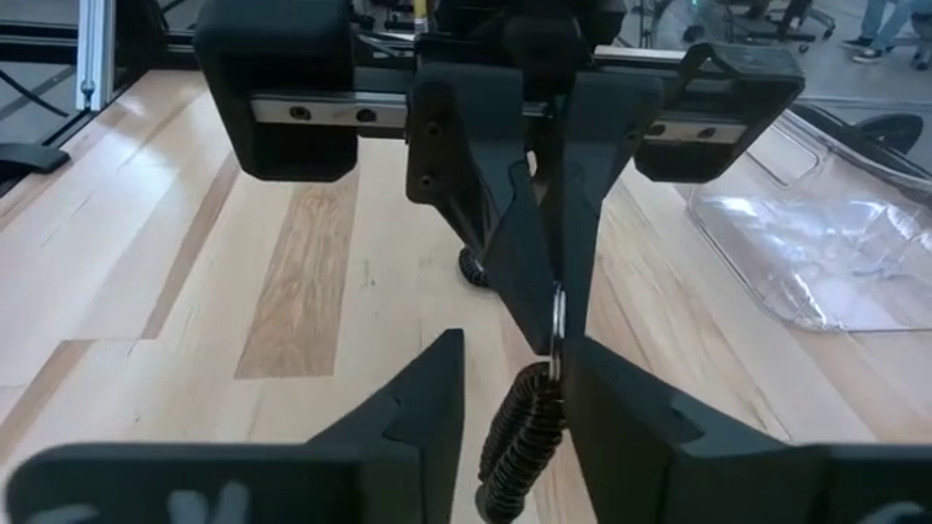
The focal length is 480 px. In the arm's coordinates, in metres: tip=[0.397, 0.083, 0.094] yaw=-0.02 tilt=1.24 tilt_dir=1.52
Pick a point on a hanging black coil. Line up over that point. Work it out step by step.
Hanging black coil: pixel (523, 427)
Spot straight below the gripper: (503, 397)
Offset right in the image: about 0.005 m
Offset up in the image: about -0.007 m
Image right, in the arm's axes = (cos(yaw), sin(yaw)) = (cos(-0.02), sin(-0.02)) = (1.000, -0.020)
Image up, in the arm's axes = (-sin(yaw), cos(yaw)) = (0.020, 1.000)
Move = offset right * image right + offset up * image up = 0.005 * (1.000, -0.020) + (-0.007) * (0.020, 1.000) = (0.005, -0.007) m
New position = tip + move = (0.397, 0.083) + (0.005, -0.007) = (0.402, 0.076) m
Length of the move = sqrt(0.005^2 + (-0.007)^2) = 0.009 m
Already lined up (within 0.02 m)? 0.009 < 0.02, so yes
